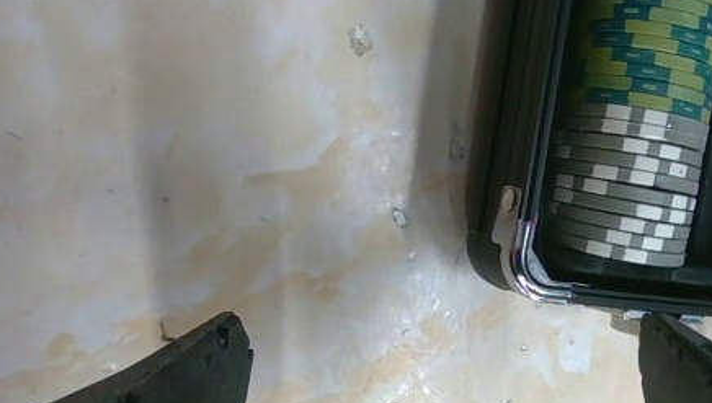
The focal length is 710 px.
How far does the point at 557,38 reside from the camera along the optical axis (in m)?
0.161

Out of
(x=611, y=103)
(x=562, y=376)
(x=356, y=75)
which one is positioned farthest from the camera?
(x=562, y=376)

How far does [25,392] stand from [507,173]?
123 millimetres

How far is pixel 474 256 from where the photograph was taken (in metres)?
0.184

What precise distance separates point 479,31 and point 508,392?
0.106m

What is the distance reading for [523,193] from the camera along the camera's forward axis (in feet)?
0.537

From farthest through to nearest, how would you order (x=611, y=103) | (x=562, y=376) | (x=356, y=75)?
(x=562, y=376) → (x=356, y=75) → (x=611, y=103)

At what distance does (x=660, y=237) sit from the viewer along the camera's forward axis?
6.30 inches

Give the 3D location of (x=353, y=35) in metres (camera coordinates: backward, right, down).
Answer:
(-0.183, 0.000, -0.042)

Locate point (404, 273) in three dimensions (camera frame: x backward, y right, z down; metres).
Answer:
(-0.193, 0.014, 0.020)

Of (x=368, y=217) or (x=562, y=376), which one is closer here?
(x=368, y=217)

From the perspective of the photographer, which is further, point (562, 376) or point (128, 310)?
point (562, 376)

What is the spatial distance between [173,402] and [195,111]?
0.269 ft

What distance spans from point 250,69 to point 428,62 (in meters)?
0.047

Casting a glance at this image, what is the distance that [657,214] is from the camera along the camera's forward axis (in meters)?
0.159

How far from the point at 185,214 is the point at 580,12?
10.7cm

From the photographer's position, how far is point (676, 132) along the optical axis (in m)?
0.159

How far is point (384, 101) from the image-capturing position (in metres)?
0.187

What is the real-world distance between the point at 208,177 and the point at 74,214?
0.100 feet

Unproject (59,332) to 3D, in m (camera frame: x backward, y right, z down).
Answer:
(-0.168, -0.067, 0.030)

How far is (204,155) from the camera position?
0.572 ft

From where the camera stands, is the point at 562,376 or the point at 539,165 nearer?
the point at 539,165

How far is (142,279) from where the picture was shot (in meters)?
0.172
